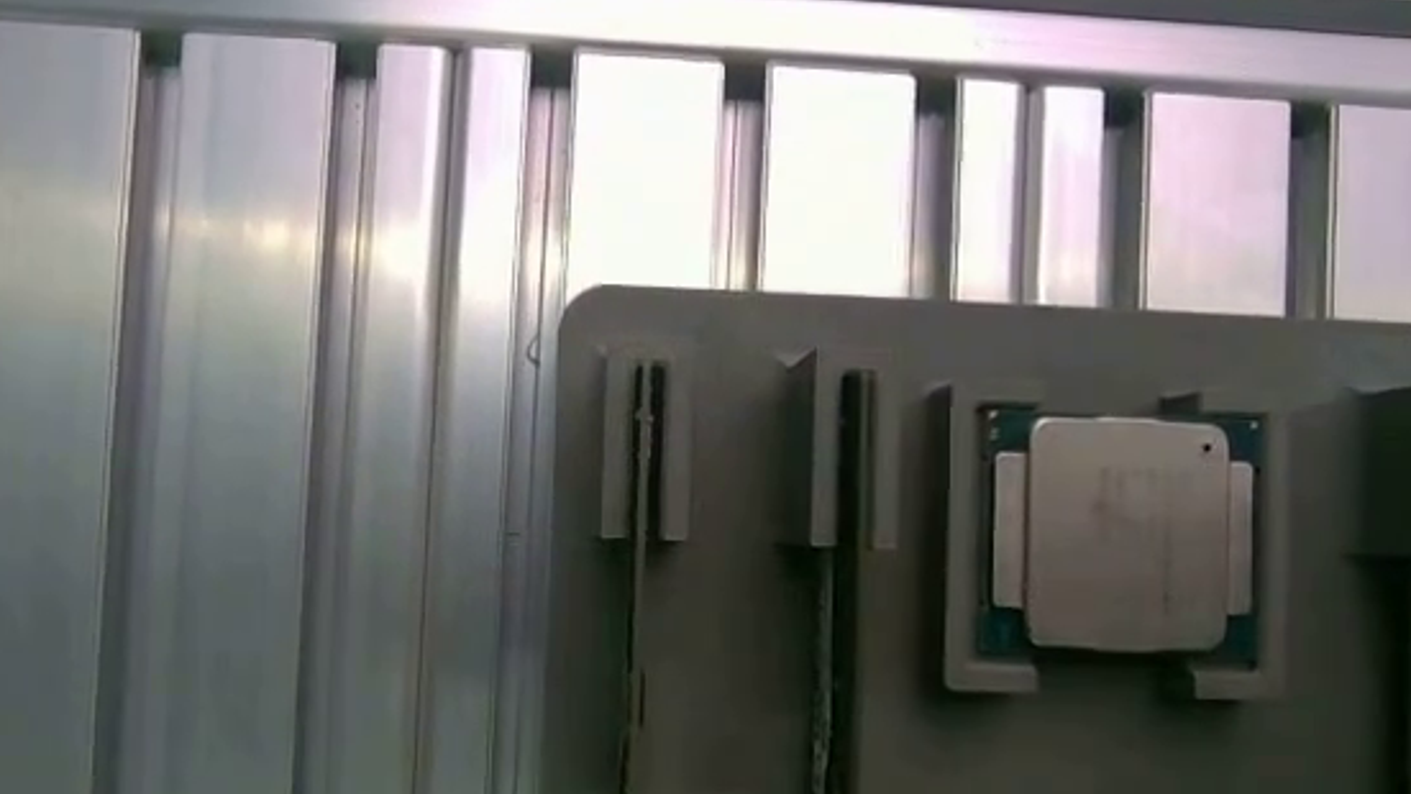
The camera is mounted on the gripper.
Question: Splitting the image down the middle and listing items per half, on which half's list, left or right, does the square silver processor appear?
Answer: right

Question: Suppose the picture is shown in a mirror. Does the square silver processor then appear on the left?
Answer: yes

